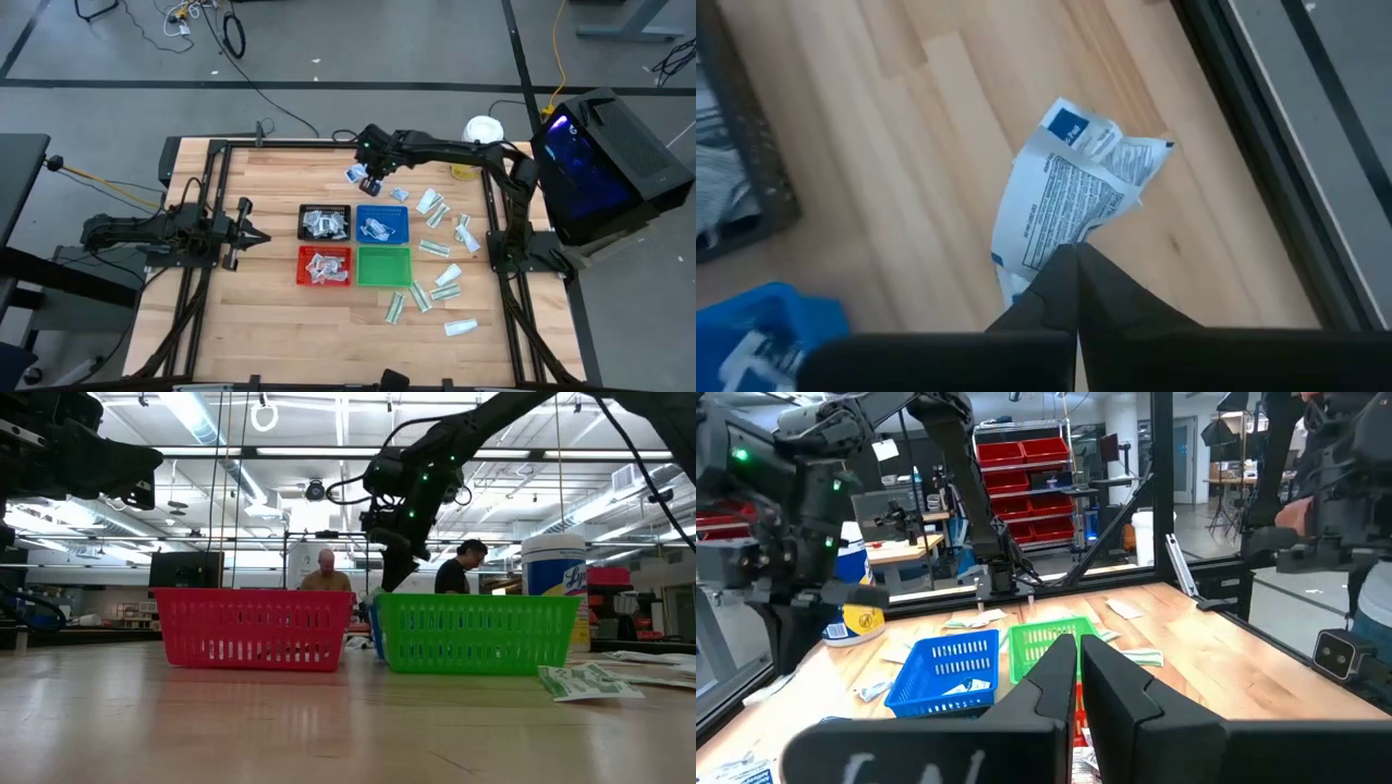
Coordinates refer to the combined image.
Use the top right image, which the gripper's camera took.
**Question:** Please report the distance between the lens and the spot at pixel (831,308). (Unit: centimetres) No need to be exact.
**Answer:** 17 centimetres

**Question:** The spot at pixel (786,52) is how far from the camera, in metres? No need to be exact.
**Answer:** 0.19 metres

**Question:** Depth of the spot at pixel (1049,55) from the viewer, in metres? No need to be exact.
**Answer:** 0.21 metres

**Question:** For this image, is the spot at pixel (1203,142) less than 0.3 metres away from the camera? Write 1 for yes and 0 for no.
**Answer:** 1

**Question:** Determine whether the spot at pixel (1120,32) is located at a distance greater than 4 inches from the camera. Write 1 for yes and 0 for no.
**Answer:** 1

